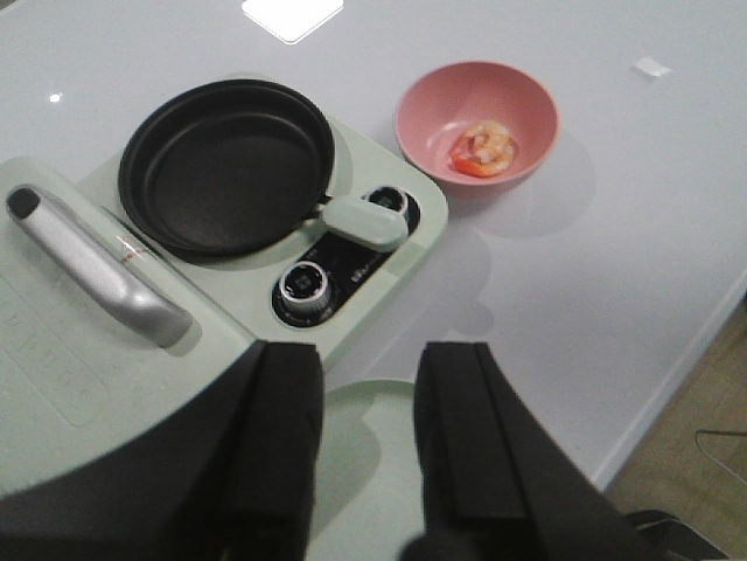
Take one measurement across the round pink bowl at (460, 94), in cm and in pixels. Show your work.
True span ≈ 13.4 cm
Endpoints: (395, 124), (558, 124)
Span in the image = 558 − 395 = 163 px
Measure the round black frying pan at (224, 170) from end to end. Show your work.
True span ≈ 16.6 cm
Endpoints: (120, 167), (333, 167)
Span in the image = 333 − 120 = 213 px
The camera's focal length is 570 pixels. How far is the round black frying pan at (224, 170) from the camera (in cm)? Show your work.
Distance from the camera = focal length × true span ÷ span in the image = 570 × 16.6 ÷ 213 = 44.4 cm
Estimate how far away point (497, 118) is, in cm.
52.7
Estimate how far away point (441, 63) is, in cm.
58.7
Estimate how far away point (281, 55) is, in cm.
60.4
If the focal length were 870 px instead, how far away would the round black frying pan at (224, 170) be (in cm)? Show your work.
Distance from the camera = focal length × true span ÷ span in the image = 870 × 16.6 ÷ 213 = 67.8 cm
